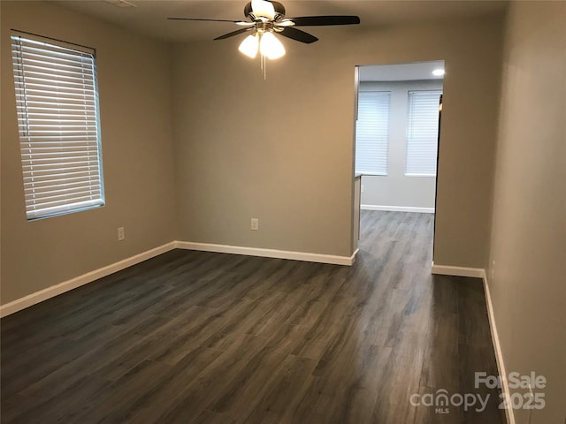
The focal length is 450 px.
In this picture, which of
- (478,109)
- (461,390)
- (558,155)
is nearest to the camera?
(558,155)

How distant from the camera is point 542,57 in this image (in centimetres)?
180

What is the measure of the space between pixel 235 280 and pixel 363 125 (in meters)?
4.84

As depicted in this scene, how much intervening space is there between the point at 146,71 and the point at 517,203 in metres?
3.86

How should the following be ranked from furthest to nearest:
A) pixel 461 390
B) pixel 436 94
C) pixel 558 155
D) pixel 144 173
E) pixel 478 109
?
pixel 436 94 → pixel 144 173 → pixel 478 109 → pixel 461 390 → pixel 558 155

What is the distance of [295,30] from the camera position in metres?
3.30

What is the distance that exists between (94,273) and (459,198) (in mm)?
3519

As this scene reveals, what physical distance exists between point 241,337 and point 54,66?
2.69m

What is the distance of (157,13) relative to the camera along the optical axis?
383cm

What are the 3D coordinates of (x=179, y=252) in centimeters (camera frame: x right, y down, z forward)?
(-121, 47, 524)

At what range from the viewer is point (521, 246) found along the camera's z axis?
6.84ft

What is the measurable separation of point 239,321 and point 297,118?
2275mm

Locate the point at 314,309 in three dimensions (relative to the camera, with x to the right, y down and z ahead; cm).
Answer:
(25, 77, 352)

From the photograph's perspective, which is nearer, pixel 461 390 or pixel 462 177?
pixel 461 390

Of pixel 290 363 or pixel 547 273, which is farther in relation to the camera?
pixel 290 363

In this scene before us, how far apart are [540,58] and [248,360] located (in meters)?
2.19

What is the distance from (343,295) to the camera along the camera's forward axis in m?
3.82

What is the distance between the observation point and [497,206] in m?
3.37

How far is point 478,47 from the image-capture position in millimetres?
3965

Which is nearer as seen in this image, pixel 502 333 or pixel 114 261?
pixel 502 333

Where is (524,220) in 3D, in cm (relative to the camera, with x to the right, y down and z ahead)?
(111, 4, 204)

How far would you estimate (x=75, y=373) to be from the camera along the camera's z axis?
2578mm

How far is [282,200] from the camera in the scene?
4875 mm
